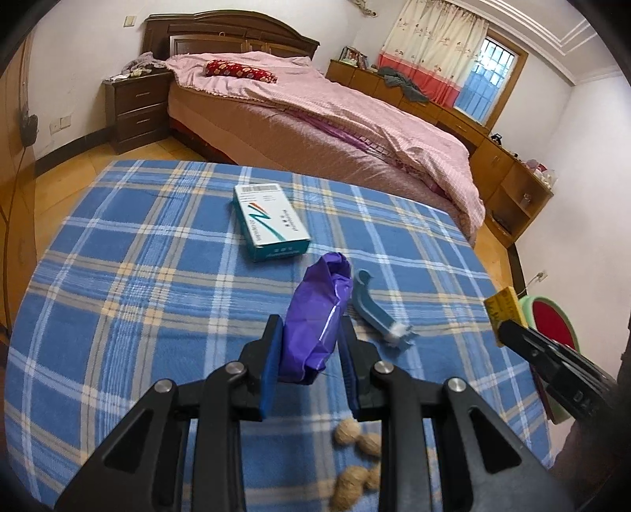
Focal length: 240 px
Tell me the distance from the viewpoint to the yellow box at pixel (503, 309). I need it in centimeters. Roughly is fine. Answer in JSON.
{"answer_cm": 14}
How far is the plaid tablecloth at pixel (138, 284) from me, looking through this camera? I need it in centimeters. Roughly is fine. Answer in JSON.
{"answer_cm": 15}
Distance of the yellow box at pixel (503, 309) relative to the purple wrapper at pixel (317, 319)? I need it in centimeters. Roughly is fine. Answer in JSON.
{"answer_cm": 14}
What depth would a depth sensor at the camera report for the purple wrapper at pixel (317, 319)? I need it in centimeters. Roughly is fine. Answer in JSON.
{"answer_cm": 11}
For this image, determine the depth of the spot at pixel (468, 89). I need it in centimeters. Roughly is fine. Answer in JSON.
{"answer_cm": 217}
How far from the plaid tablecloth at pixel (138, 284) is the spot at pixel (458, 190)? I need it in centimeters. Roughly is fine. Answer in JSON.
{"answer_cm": 83}
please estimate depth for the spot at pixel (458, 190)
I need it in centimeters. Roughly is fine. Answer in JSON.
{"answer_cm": 66}
